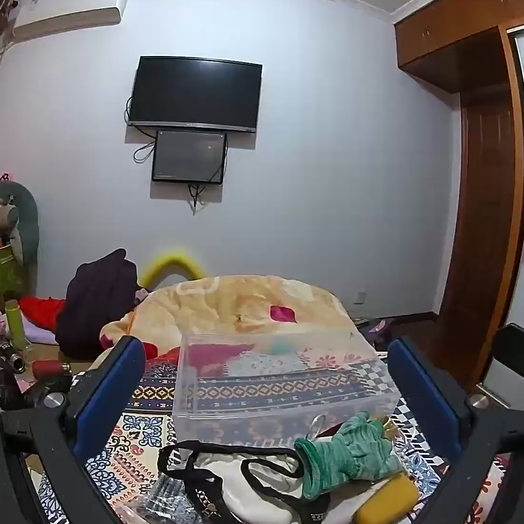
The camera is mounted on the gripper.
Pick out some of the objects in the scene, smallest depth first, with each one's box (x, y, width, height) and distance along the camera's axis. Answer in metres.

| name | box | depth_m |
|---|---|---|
| green striped glove | [294, 412, 108, 88] | 0.209 |
| clear plastic box | [172, 331, 228, 116] | 0.387 |
| dark purple jacket | [55, 249, 83, 111] | 0.843 |
| yellow blanket | [101, 275, 255, 80] | 0.919 |
| black television | [128, 56, 134, 76] | 1.378 |

